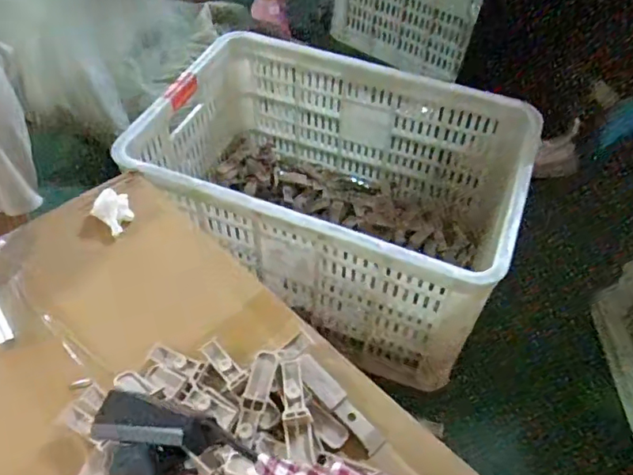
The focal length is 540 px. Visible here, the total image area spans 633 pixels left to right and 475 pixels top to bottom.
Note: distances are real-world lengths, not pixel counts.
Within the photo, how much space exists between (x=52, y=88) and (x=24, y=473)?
0.84 meters

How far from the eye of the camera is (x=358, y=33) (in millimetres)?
1305

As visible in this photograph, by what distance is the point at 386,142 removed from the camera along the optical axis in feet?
2.98

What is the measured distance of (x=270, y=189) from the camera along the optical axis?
3.205 feet

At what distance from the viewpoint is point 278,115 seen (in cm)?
97.6

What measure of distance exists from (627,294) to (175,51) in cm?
94.9

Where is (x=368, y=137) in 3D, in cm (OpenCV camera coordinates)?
(8.8, -16.9, 92.0)

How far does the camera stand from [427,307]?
0.68 metres

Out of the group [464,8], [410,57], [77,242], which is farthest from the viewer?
[410,57]

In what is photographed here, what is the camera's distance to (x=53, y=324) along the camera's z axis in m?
0.52

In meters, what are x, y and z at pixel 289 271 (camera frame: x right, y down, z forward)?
(-0.037, 0.048, 0.750)

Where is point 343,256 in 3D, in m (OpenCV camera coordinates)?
(0.033, 0.024, 0.674)

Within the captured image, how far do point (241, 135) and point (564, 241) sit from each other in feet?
2.01

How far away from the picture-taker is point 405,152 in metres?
0.90

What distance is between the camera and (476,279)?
60.4 centimetres

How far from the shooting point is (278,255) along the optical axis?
2.412 ft

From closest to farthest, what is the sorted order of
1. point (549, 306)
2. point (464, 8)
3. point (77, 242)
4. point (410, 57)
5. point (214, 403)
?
point (214, 403)
point (77, 242)
point (549, 306)
point (464, 8)
point (410, 57)

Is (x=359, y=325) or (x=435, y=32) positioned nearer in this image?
(x=359, y=325)

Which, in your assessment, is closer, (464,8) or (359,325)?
(359,325)

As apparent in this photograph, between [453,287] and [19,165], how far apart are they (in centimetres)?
52.1

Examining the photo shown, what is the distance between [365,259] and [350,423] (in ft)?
0.80

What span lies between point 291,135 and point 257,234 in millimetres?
326
